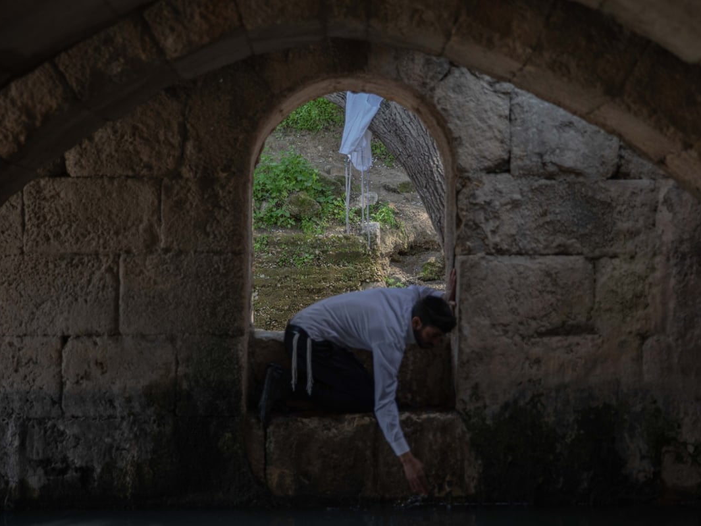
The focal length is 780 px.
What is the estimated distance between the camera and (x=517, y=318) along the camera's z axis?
190 inches

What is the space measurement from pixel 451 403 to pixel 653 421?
1.25 metres

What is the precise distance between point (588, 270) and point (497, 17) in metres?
2.35

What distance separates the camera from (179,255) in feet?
15.6

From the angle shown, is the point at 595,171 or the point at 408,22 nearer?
the point at 408,22

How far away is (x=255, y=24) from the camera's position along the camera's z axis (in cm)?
299

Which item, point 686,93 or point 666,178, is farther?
point 666,178

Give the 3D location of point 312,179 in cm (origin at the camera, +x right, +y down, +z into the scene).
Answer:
(-64, -141, 1320)

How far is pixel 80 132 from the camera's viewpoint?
343cm

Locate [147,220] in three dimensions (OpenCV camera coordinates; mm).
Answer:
(-1228, -258, 4745)

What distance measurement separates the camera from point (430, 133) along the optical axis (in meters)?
5.34

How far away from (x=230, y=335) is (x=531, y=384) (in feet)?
6.16

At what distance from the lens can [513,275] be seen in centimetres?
480

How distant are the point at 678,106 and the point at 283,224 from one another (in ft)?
32.0

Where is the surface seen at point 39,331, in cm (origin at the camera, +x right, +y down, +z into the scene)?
(-189, 41, 476)

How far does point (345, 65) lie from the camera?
469cm

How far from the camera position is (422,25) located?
116 inches

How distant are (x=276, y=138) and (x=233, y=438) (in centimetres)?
1120

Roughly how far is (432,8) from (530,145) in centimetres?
208

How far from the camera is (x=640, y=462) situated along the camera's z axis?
15.8 feet

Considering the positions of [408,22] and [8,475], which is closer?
[408,22]
